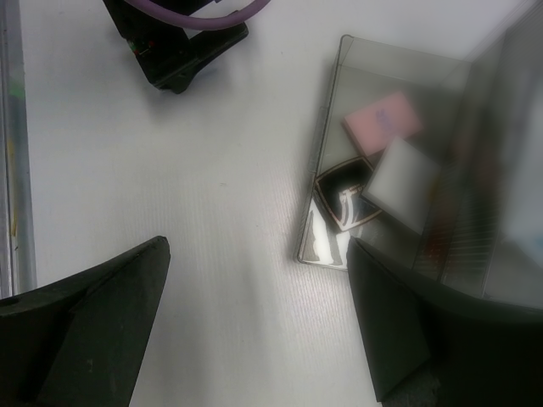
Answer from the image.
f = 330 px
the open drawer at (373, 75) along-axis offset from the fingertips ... 290 mm
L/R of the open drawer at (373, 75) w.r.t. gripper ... right
